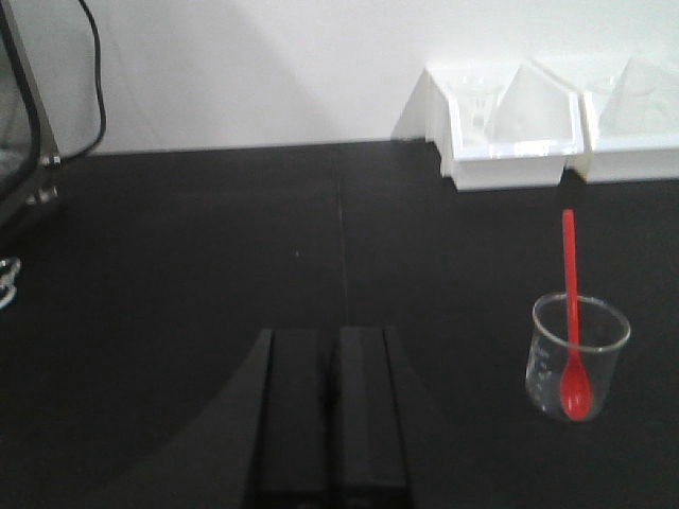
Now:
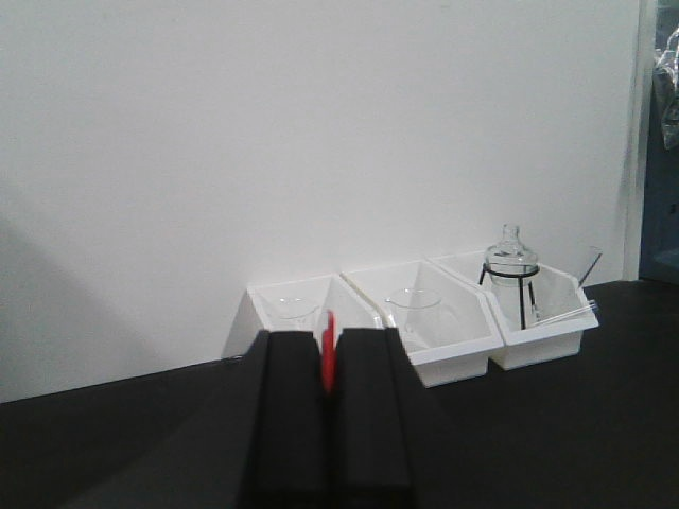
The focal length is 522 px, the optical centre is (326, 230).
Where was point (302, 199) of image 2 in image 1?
out of view
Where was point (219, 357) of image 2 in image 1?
[388, 137]
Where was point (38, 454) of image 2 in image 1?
[232, 185]
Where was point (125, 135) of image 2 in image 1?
out of view
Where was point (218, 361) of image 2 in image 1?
[387, 141]
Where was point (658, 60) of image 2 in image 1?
out of view
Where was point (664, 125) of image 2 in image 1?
out of view
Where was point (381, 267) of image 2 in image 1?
[581, 57]
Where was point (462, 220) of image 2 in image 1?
out of view
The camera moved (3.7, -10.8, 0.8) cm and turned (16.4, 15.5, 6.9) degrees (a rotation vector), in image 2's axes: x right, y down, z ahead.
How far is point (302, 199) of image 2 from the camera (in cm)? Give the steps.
Match in image 1: out of view, so can't triangulate
Depth ≈ 82.5 cm
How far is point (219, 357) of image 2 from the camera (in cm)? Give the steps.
Match in image 1: (388, 137)
Lens distortion: small
With the camera's turn undone = (388, 137) rotated by (-16.4, -15.5, -6.9) degrees = (243, 290)
Shift in y = 290 - 357 = -67 px
Pixels from centre = 290 - 230 = 60 px
Depth = (focal length * move down - pixels from centre * move ahead) / shift = (522 * (-10.8) - 60 * 0.8) / (-67) = (-5637.6 - 48) / (-67) = -5685.6 / (-67) = 84.9 cm
